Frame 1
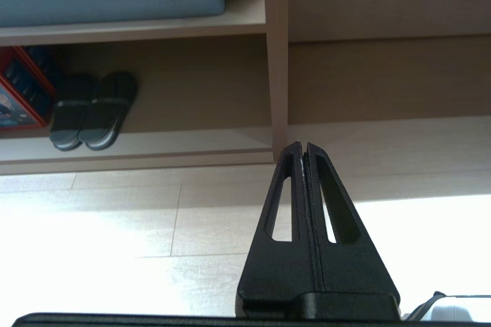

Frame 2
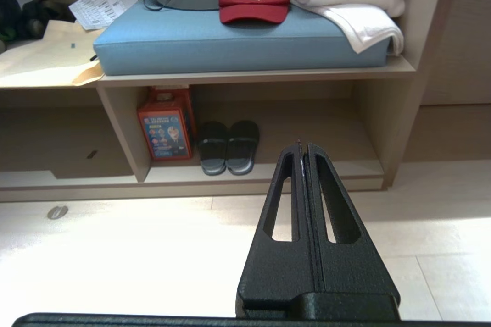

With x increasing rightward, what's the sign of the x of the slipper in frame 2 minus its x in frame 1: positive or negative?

positive

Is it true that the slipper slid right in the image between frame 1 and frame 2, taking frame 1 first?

yes

